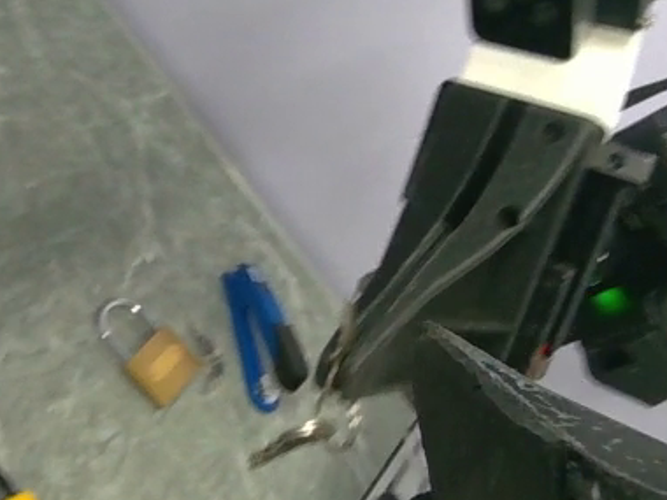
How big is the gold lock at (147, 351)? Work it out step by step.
Actual span: about 10.3 cm
Endpoints: (102, 306), (183, 386)
Apparent span = sqrt((183 - 102)^2 + (386 - 306)^2) = 114 px
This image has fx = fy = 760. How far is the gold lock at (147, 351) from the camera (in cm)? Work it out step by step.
Depth = focal length * actual span / apparent span = 760 * 10.3 / 114 = 68.7 cm
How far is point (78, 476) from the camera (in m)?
0.584
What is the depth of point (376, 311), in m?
0.236
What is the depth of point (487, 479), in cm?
10.5
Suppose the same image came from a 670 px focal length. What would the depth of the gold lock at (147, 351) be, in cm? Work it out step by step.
Depth = focal length * actual span / apparent span = 670 * 10.3 / 114 = 60.5 cm
